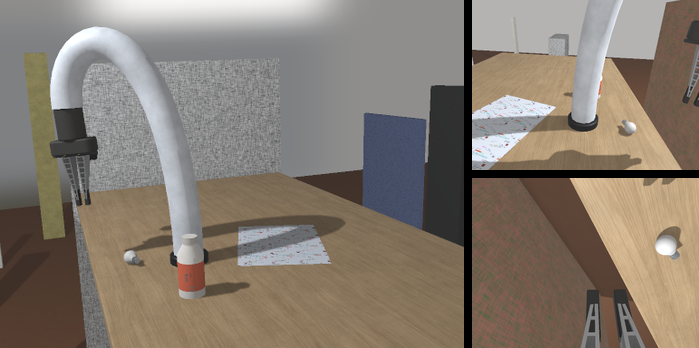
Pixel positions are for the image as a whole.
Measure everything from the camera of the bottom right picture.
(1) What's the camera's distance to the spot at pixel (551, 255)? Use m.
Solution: 0.899 m.
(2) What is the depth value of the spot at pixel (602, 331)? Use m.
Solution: 1.129 m.
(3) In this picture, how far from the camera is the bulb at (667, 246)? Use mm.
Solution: 232 mm.
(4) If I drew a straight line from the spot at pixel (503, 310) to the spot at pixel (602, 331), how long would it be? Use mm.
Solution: 839 mm.
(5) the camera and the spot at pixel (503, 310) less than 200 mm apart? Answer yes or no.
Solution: No.
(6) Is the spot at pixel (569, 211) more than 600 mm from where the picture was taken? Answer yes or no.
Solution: Yes.
